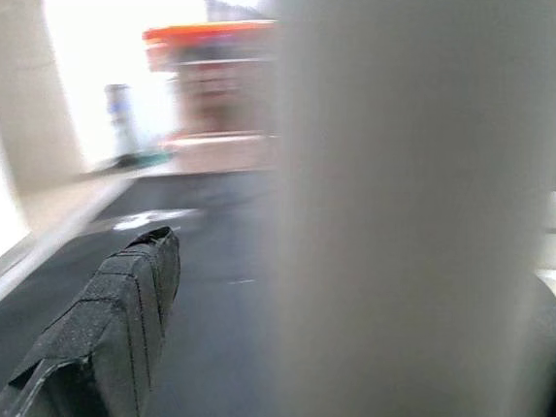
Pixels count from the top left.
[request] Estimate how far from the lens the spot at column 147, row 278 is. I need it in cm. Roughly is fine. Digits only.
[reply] 8
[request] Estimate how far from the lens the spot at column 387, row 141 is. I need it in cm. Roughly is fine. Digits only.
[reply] 5
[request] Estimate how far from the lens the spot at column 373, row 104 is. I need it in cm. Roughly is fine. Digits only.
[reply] 5
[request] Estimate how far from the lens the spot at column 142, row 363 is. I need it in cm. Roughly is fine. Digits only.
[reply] 7
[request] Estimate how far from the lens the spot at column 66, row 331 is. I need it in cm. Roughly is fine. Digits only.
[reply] 6
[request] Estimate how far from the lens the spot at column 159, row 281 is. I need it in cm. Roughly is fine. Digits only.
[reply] 9
